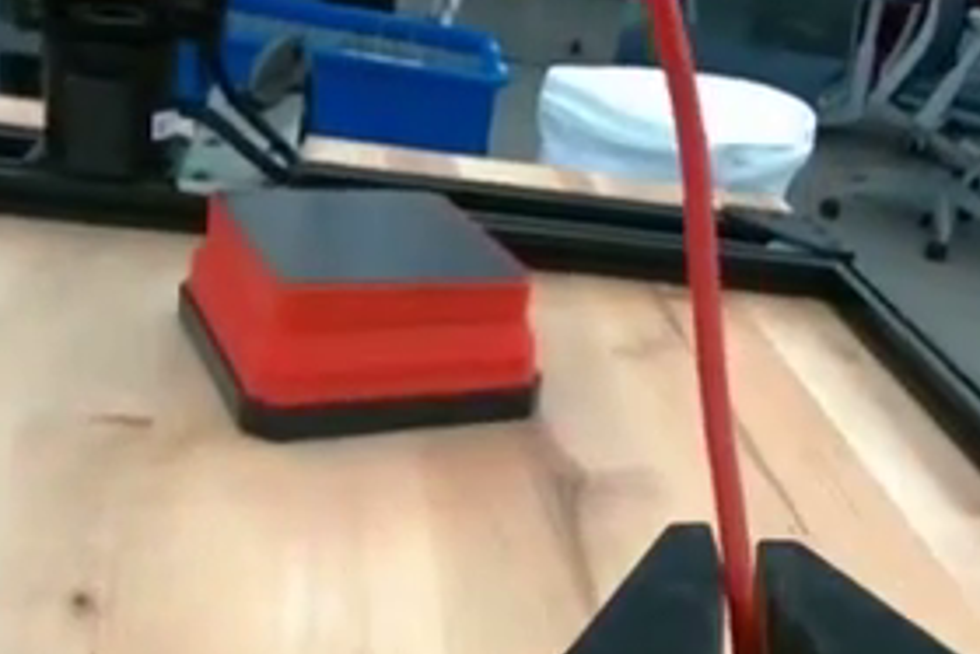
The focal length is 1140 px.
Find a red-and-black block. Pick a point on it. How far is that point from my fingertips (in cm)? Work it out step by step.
Where the fingertips would meet: at (742, 580), depth ≈ 10.9 cm
Red-and-black block: at (358, 299), depth ≈ 37.8 cm
Forward = object depth - fingertip depth = 37.8 - 10.9 = 26.9 cm
Right of the fingertips ≈ -10.2 cm
Down from the fingertips ≈ -4.8 cm
Distance = √(forward² + right² + down²) = √(26.9² + (-10.2)² + (-4.8)²) = 29.2 cm
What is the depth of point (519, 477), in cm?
38.9
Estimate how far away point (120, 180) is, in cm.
50.6
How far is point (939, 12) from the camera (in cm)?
326.7
